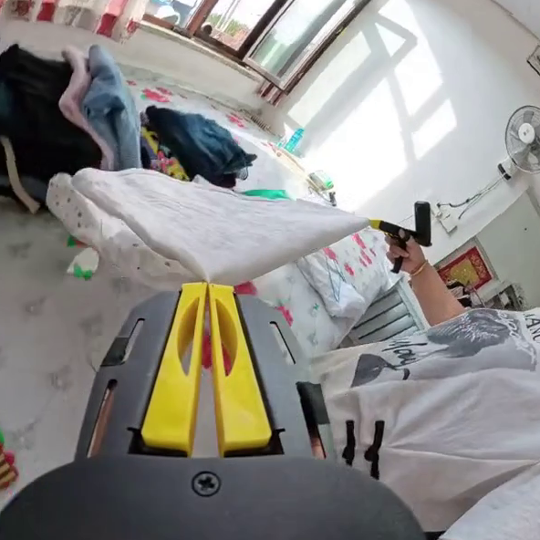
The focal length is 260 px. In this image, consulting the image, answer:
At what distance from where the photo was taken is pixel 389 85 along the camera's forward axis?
1.951m

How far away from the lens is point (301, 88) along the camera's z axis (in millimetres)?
2333

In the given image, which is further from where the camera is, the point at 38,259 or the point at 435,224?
the point at 435,224

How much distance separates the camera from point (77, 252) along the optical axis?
1.677 ft

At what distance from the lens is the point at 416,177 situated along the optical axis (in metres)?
2.096

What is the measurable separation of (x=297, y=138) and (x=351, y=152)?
56.0 centimetres

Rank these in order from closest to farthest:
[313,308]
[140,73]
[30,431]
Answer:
[30,431]
[313,308]
[140,73]

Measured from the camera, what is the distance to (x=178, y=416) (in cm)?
6.0

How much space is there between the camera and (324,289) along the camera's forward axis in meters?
1.124

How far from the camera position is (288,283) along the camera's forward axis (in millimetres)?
1027

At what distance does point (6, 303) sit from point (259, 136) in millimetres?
2356

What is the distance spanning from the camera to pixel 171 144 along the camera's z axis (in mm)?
803

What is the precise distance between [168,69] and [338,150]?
172.3cm

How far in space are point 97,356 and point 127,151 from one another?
0.503 metres

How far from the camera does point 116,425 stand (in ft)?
0.170

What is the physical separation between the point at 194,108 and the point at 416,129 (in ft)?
6.238

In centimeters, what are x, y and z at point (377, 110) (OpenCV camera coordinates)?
(106.5, -146.2, 208.7)

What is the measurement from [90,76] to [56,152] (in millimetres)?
194

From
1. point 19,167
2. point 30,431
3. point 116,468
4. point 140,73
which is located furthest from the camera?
point 140,73

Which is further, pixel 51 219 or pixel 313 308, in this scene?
pixel 313 308

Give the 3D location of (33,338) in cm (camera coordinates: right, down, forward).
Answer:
(-44.9, 13.1, 33.9)

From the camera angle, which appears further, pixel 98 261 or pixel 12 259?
pixel 98 261

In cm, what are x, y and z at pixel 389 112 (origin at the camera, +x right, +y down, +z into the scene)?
(117.0, -142.6, 203.9)
